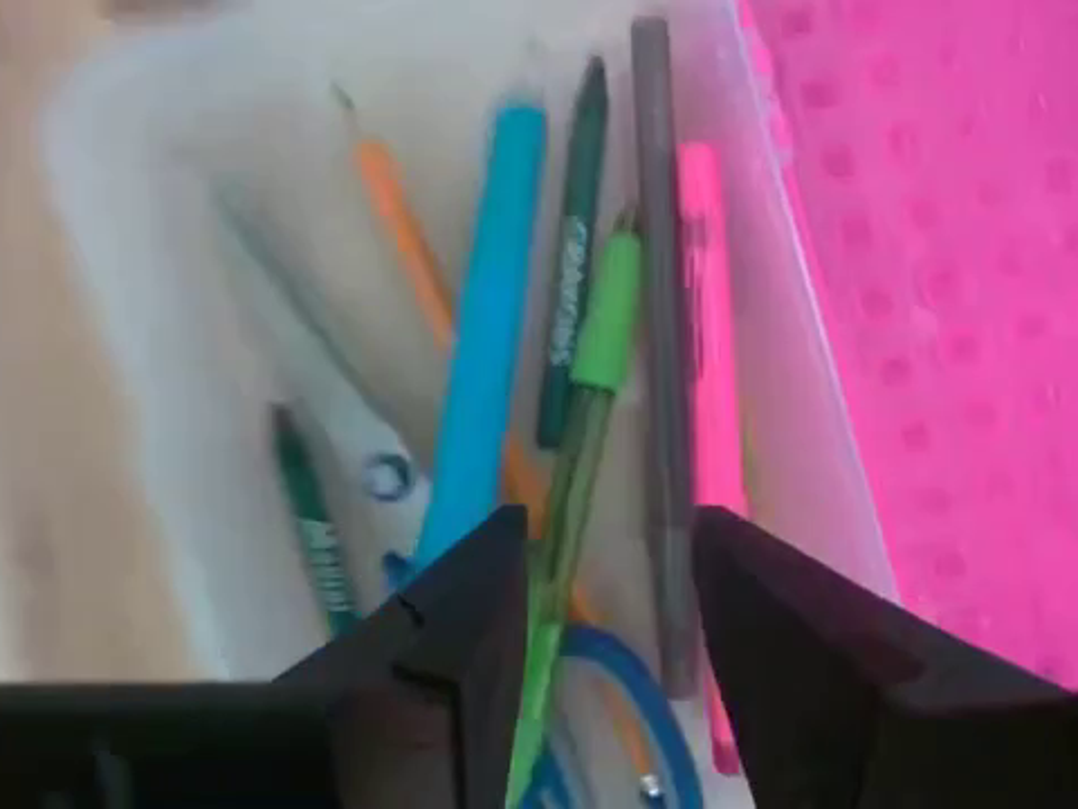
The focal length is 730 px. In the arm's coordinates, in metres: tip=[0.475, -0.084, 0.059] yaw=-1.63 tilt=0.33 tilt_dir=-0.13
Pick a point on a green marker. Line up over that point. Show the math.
Green marker: pixel (589, 115)
Where the gripper would land: (588, 488)
Error right in the picture ≈ 0.000 m
Error up in the picture ≈ 0.081 m
Picture right, in the arm's axes = (cos(yaw), sin(yaw)) = (cos(-1.63), sin(-1.63)) = (-0.059, -0.998)
Picture up, in the arm's axes = (-sin(yaw), cos(yaw)) = (0.998, -0.059)
Move = error right * picture right + error up * picture up = 0.000 * (-0.059, -0.998) + 0.081 * (0.998, -0.059) = (0.081, -0.005) m
Target = tip + move = (0.475, -0.084) + (0.081, -0.005) = (0.556, -0.089) m
Distance to move = sqrt(0.081^2 + (-0.005)^2) = 0.081 m
Lined up before moving (within 0.02 m)? 0.081 >= 0.02, so no
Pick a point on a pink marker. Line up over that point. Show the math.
Pink marker: pixel (699, 178)
Where the gripper would land: (588, 488)
Error right in the picture ≈ 0.022 m
Error up in the picture ≈ 0.064 m
Picture right, in the arm's axes = (cos(yaw), sin(yaw)) = (cos(-1.63), sin(-1.63)) = (-0.059, -0.998)
Picture up, in the arm's axes = (-sin(yaw), cos(yaw)) = (0.998, -0.059)
Move = error right * picture right + error up * picture up = 0.022 * (-0.059, -0.998) + 0.064 * (0.998, -0.059) = (0.063, -0.026) m
Target = tip + move = (0.475, -0.084) + (0.063, -0.026) = (0.538, -0.110) m
Distance to move = sqrt(0.063^2 + (-0.026)^2) = 0.068 m
Lined up before moving (within 0.02 m)? 0.068 >= 0.02, so no
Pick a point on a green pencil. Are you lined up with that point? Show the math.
Green pencil: pixel (324, 560)
Where the gripper would land: (588, 488)
Error right in the picture ≈ -0.059 m
Error up in the picture ≈ -0.019 m
Picture right, in the arm's axes = (cos(yaw), sin(yaw)) = (cos(-1.63), sin(-1.63)) = (-0.059, -0.998)
Picture up, in the arm's axes = (-sin(yaw), cos(yaw)) = (0.998, -0.059)
Move = error right * picture right + error up * picture up = -0.059 * (-0.059, -0.998) + (-0.019) * (0.998, -0.059) = (-0.015, 0.060) m
Target = tip + move = (0.475, -0.084) + (-0.015, 0.060) = (0.460, -0.024) m
Distance to move = sqrt((-0.015)^2 + 0.060^2) = 0.062 m
Lined up (within 0.02 m)? 0.062 >= 0.02, so no
